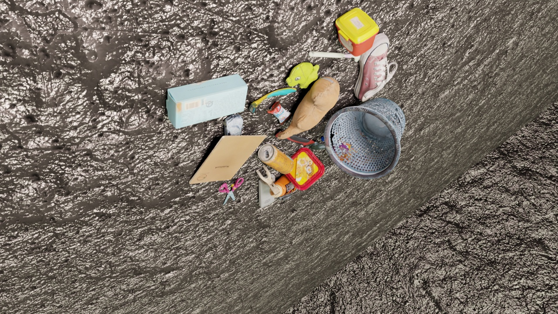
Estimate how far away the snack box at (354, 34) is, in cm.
97.0
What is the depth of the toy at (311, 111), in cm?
109.9
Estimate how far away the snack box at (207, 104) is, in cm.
87.8
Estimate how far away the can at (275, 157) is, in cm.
122.1
